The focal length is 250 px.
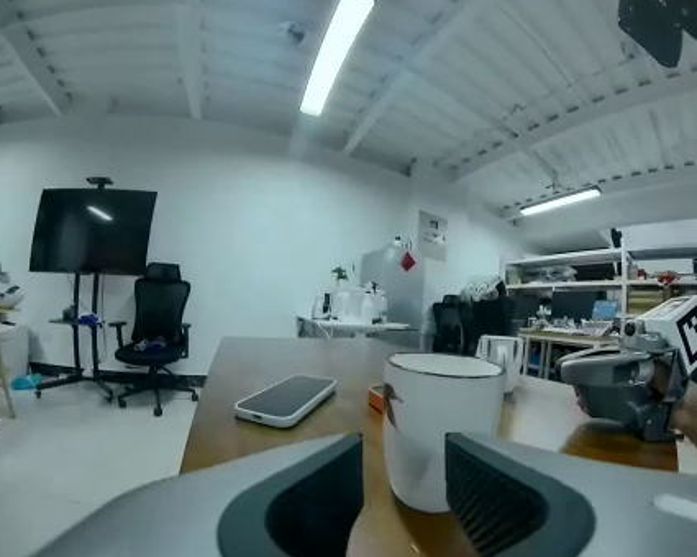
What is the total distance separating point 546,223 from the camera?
11.352 ft

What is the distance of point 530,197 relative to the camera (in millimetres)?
3312

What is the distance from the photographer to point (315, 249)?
2756 mm

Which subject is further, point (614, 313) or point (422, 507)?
point (614, 313)

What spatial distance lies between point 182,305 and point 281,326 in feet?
3.125

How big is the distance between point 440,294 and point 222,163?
297.5 centimetres

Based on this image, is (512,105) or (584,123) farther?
(512,105)

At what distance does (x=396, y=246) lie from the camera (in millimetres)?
2433

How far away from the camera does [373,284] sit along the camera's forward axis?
1.699m

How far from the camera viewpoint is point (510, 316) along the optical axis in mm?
1653

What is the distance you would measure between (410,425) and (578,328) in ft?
10.099

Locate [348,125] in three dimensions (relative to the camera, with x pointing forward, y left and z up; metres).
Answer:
(2.736, 0.051, 1.780)

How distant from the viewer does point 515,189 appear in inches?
127.37

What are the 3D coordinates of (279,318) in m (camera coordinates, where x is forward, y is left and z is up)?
(2.551, 0.718, -0.402)

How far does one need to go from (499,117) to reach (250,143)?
8.660 ft

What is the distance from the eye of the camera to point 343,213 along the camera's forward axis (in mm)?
2910

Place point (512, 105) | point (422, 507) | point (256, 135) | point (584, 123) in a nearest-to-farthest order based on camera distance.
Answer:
point (422, 507) → point (584, 123) → point (512, 105) → point (256, 135)

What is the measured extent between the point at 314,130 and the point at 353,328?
99.04 inches

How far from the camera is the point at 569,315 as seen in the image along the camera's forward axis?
7.118ft

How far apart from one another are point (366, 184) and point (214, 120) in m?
1.922

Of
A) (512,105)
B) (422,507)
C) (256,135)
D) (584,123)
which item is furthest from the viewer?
(256,135)

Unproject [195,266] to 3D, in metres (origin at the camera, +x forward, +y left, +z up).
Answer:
(2.346, 1.496, 0.151)

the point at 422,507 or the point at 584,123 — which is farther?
the point at 584,123
